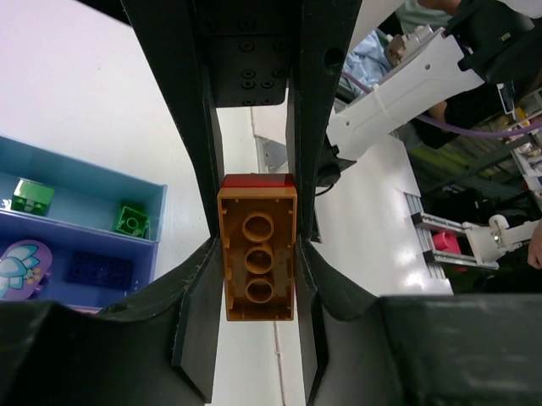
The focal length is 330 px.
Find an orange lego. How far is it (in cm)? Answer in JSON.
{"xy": [257, 203], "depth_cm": 13.7}
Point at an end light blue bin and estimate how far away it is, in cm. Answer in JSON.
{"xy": [91, 190], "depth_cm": 39.2}
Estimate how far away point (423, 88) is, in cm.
39.1
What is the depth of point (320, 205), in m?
0.674
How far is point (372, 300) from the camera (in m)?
0.075
